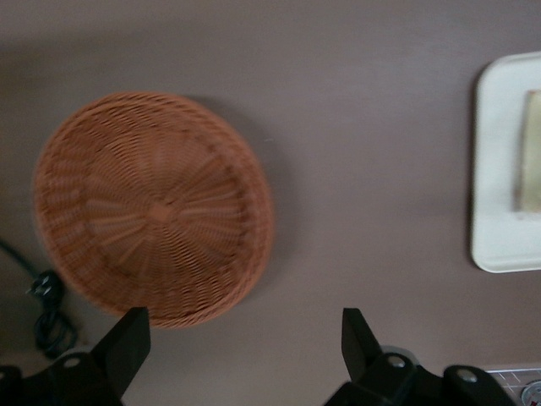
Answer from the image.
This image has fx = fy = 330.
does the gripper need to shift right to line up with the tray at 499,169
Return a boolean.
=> True
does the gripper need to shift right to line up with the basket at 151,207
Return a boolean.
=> False
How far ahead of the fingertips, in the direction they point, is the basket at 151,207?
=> Roughly 27.2 cm.
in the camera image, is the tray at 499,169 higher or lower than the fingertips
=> Higher.
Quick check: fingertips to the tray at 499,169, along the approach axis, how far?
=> Roughly 24.8 cm.
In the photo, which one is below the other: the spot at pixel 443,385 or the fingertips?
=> The spot at pixel 443,385.
